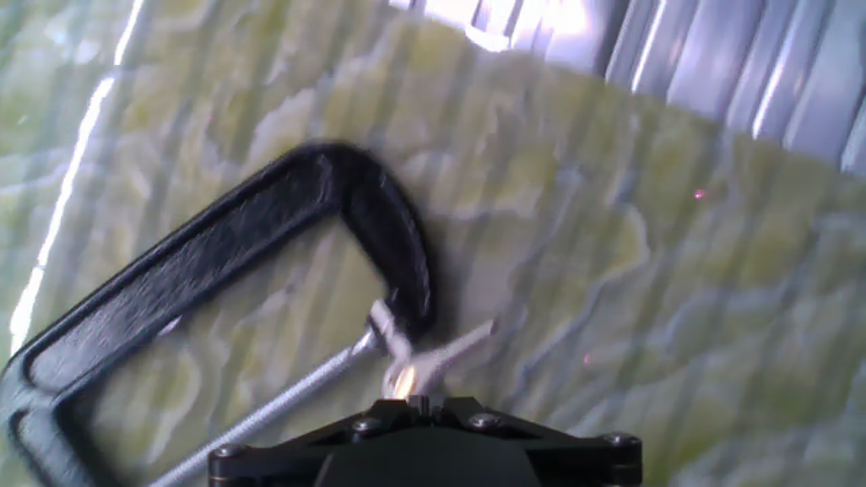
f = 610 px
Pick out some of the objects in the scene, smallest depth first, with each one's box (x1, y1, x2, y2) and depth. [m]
1. black metal C-clamp: [0, 143, 451, 487]; 0.377 m
2. corrugated metal sheet: [391, 0, 866, 175]; 0.380 m

